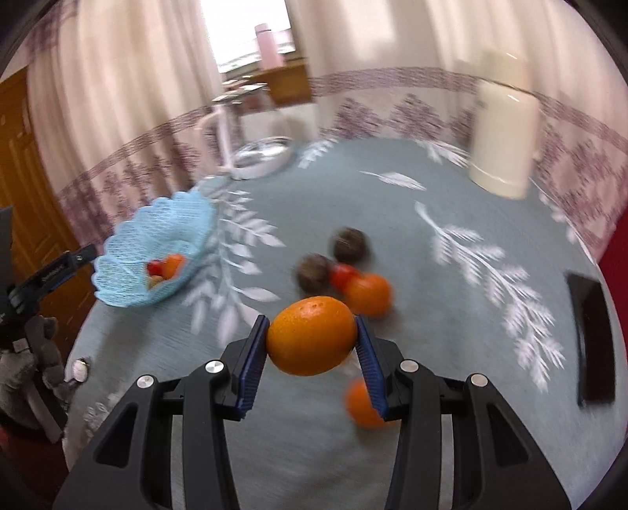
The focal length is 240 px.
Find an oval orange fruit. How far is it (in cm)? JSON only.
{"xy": [310, 337], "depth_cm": 9.8}
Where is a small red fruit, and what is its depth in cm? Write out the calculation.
Pixel: (343, 273)
Endpoints: (332, 285), (352, 266)
Size in pixels = √((352 - 332)² + (285 - 266)²) = 28 px
Physical size ≈ 2.6 cm
Distance = focal length · physical size / size in pixels = 240 · 2.6 / 28 = 22.3 cm
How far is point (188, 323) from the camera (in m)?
0.24
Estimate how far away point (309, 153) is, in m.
0.51
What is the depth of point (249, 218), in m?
0.36
